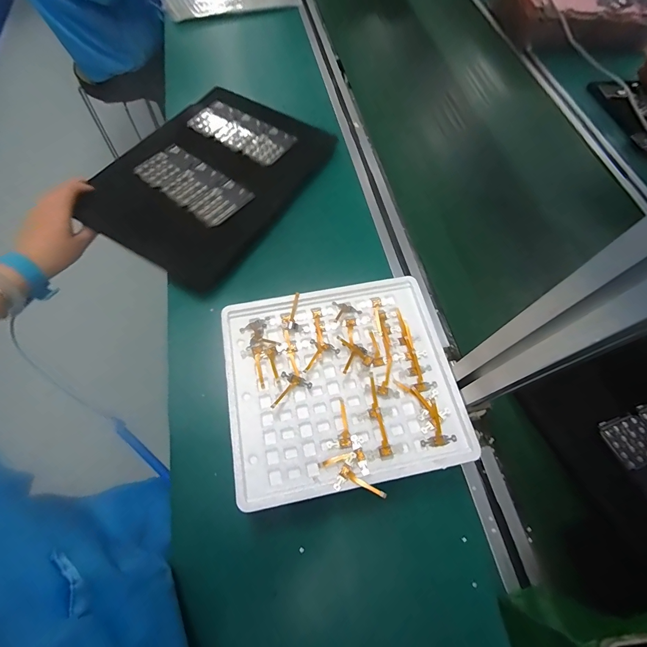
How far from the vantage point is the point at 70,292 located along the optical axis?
0.446 m

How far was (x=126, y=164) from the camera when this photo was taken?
19.60 inches

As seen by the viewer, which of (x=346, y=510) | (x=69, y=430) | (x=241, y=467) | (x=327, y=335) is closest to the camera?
(x=241, y=467)

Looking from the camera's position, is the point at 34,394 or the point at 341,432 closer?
the point at 341,432

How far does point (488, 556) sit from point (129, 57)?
1.406m

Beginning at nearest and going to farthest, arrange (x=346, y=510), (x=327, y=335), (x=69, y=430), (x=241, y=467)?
1. (x=241, y=467)
2. (x=327, y=335)
3. (x=346, y=510)
4. (x=69, y=430)

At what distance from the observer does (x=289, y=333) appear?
1.213 feet

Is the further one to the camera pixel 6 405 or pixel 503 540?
pixel 6 405

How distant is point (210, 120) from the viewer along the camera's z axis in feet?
1.776

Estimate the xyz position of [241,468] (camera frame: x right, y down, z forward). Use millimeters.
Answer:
(-74, 133, 307)

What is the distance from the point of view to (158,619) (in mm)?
256

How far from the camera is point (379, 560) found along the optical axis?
40.0 cm

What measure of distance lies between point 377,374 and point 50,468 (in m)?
0.487

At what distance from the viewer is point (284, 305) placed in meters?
0.380

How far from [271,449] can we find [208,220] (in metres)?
0.310

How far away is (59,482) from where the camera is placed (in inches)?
18.96

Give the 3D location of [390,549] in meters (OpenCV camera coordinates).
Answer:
(0.079, 0.267, 0.397)

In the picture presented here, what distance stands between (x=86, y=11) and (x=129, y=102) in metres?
0.245

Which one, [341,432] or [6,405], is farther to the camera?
[6,405]

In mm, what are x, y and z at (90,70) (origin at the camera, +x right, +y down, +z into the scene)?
(-707, -770, 1022)

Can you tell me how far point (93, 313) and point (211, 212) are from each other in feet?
0.717

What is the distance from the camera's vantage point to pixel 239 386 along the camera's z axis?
1.122ft

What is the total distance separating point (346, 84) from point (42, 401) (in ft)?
2.460
